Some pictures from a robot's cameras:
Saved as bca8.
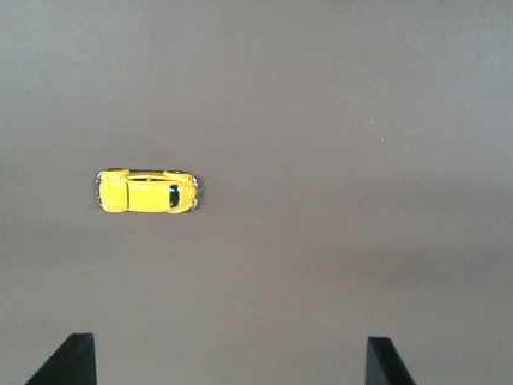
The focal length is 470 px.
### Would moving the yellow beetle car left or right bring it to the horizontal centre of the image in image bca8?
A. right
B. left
A

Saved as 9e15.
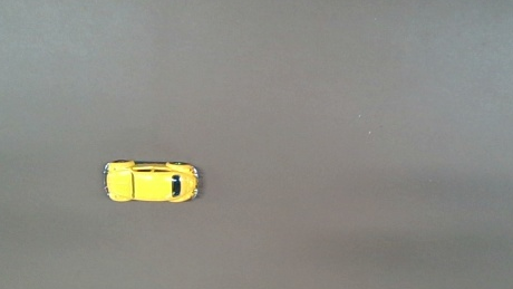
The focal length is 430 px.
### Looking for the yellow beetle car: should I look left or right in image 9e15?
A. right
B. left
B

